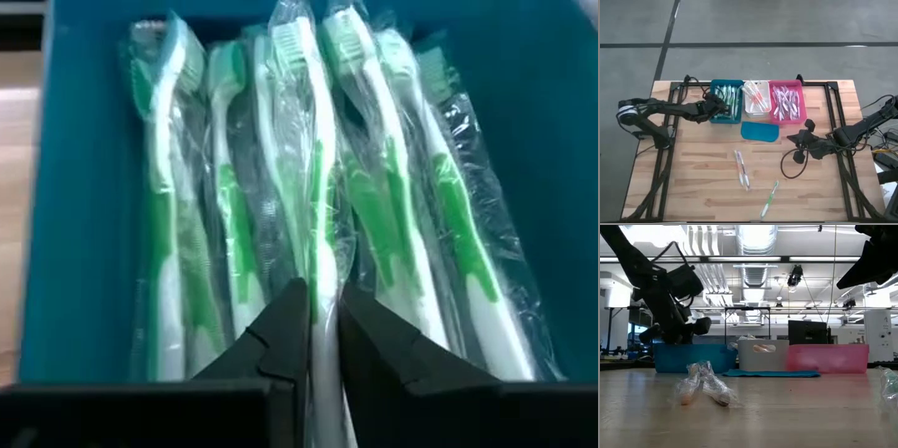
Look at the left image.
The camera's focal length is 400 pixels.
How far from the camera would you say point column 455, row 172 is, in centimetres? approximately 15.3 cm
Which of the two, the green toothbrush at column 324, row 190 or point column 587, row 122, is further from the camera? point column 587, row 122
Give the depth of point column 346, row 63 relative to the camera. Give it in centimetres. approximately 16.0 cm
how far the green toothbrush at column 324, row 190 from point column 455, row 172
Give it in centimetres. approximately 5.9 cm
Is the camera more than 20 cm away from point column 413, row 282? no
